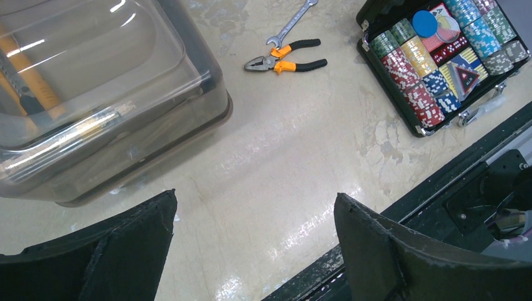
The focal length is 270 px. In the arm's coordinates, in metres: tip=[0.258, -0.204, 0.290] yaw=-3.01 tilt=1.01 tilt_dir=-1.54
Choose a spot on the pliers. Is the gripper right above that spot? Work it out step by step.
Pliers: at (265, 63)
Spot straight below the gripper: (235, 196)
Offset right in the image ≈ 0.043 m
Offset up in the image ≈ 0.215 m
Image right, in the arm's axes = (cos(yaw), sin(yaw)) = (cos(-3.01), sin(-3.01)) = (-0.991, -0.131)
Image up, in the arm's axes = (-sin(yaw), cos(yaw)) = (0.131, -0.991)
Move = offset right × image right + offset up × image up = 0.043 × (-0.991, -0.131) + 0.215 × (0.131, -0.991) = (-0.014, -0.219) m
Goal = tip + move = (0.258, -0.204) + (-0.014, -0.219) = (0.244, -0.423) m
Length of the move = √((-0.014)² + (-0.219)²) = 0.219 m
Lined up (within 0.02 m)? 0.219 ≥ 0.02, so no
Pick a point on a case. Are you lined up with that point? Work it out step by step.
Case: at (113, 92)
Spot straight below the gripper: (235, 196)
Offset right in the image ≈ -0.104 m
Offset up in the image ≈ 0.078 m
Image right, in the arm's axes = (cos(yaw), sin(yaw)) = (cos(-3.01), sin(-3.01)) = (-0.991, -0.131)
Image up, in the arm's axes = (-sin(yaw), cos(yaw)) = (0.131, -0.991)
Move = offset right × image right + offset up × image up = -0.104 × (-0.991, -0.131) + 0.078 × (0.131, -0.991) = (0.113, -0.064) m
Goal = tip + move = (0.258, -0.204) + (0.113, -0.064) = (0.371, -0.268) m
Length of the move = √(0.113² + (-0.064)²) = 0.130 m
Lined up (within 0.02 m)? 0.130 ≥ 0.02, so no
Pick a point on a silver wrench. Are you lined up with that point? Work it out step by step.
Silver wrench: at (276, 39)
Spot straight below the gripper: (235, 196)
Offset right in the image ≈ 0.062 m
Offset up in the image ≈ 0.264 m
Image right, in the arm's axes = (cos(yaw), sin(yaw)) = (cos(-3.01), sin(-3.01)) = (-0.991, -0.131)
Image up, in the arm's axes = (-sin(yaw), cos(yaw)) = (0.131, -0.991)
Move = offset right × image right + offset up × image up = 0.062 × (-0.991, -0.131) + 0.264 × (0.131, -0.991) = (-0.027, -0.270) m
Goal = tip + move = (0.258, -0.204) + (-0.027, -0.270) = (0.231, -0.474) m
Length of the move = √((-0.027)² + (-0.270)²) = 0.271 m
Lined up (within 0.02 m)? 0.271 ≥ 0.02, so no
